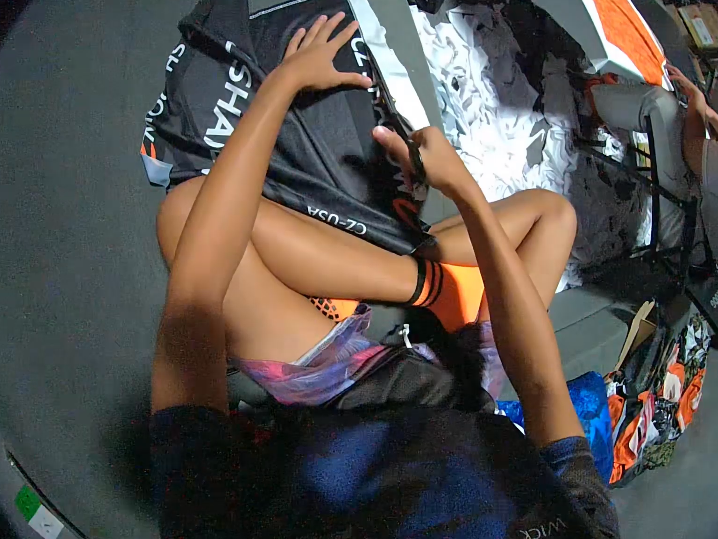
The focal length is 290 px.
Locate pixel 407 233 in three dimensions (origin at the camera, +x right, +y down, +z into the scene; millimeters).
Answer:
(68, -51, 396)

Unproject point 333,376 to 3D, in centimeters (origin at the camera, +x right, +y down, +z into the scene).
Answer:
(-3.6, 14.4, 36.8)

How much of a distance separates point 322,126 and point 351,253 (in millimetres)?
179

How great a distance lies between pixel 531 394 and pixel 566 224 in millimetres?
299

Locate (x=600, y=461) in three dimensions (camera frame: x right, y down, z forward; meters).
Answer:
(0.517, 0.416, 0.342)

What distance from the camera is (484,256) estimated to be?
11.72 inches

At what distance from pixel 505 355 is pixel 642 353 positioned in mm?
726

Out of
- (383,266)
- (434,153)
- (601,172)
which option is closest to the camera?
(434,153)

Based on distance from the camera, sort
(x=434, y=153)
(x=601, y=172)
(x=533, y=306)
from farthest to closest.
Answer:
(x=601, y=172)
(x=434, y=153)
(x=533, y=306)

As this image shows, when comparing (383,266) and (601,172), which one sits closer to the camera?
(383,266)

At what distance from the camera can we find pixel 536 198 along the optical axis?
1.326 feet

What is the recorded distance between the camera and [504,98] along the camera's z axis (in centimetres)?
69.5

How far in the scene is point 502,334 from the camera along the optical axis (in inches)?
11.36

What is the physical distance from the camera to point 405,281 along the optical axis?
388 millimetres

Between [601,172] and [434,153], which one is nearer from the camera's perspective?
[434,153]

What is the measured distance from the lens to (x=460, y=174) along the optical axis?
0.975 feet

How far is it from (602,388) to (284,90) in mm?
854

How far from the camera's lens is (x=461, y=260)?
1.337 ft

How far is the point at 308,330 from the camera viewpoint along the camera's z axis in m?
0.38

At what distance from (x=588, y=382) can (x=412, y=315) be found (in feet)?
1.67

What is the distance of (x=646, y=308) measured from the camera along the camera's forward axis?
521 millimetres

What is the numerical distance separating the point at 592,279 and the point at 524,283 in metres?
0.97
